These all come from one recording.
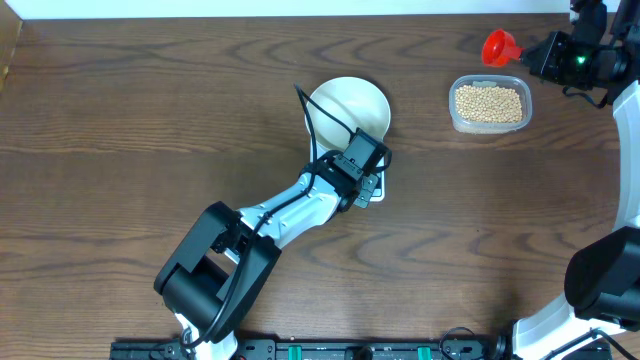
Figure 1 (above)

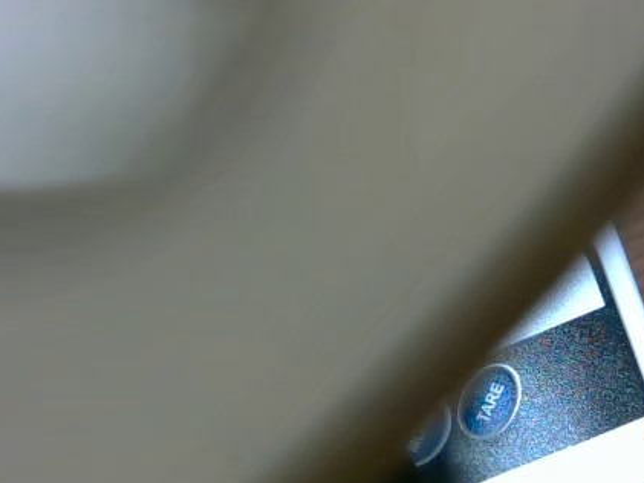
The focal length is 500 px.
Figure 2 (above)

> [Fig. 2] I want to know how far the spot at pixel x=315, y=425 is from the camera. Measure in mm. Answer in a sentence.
The scene depth at the spot at pixel x=315, y=425 is 96 millimetres.
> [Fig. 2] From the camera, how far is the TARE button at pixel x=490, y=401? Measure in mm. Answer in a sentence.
The TARE button at pixel x=490, y=401 lies at roughly 93 millimetres from the camera.
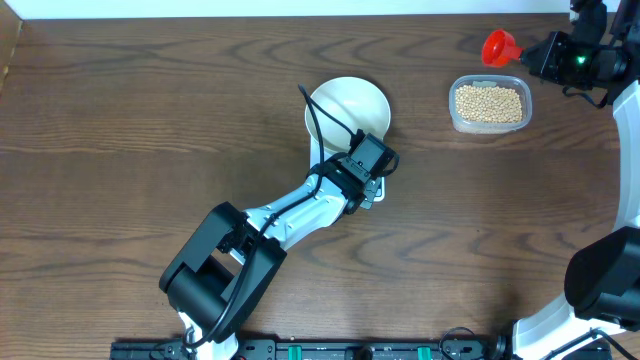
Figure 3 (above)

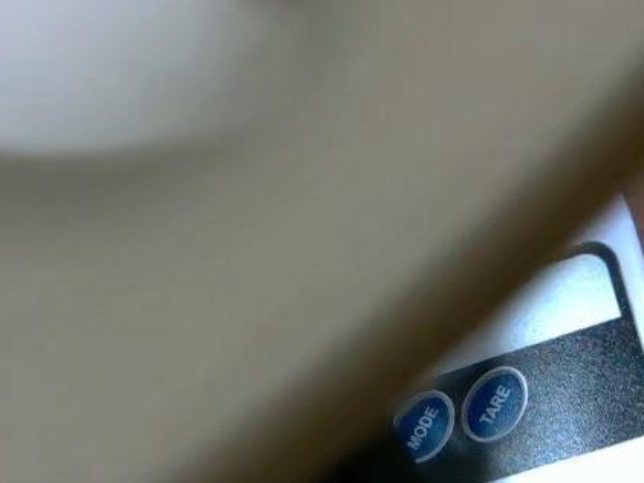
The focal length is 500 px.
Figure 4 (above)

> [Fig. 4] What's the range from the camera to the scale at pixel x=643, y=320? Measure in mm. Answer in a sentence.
The estimated depth of the scale at pixel x=643, y=320 from the camera is 88 millimetres.
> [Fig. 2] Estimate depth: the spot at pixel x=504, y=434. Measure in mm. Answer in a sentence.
The scene depth at the spot at pixel x=504, y=434 is 93 millimetres.
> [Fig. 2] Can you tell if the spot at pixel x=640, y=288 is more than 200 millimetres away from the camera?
no
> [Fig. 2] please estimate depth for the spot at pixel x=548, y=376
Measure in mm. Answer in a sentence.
The estimated depth of the spot at pixel x=548, y=376 from the camera is 92 millimetres.
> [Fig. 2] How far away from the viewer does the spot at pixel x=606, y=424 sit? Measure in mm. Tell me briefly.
The spot at pixel x=606, y=424 sits 93 millimetres from the camera.
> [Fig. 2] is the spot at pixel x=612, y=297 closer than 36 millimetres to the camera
no
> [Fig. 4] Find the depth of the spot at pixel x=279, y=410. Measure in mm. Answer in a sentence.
The range from the camera to the spot at pixel x=279, y=410 is 94 millimetres.
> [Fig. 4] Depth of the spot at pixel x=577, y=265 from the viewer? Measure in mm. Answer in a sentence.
The spot at pixel x=577, y=265 appears at a camera distance of 88 millimetres.
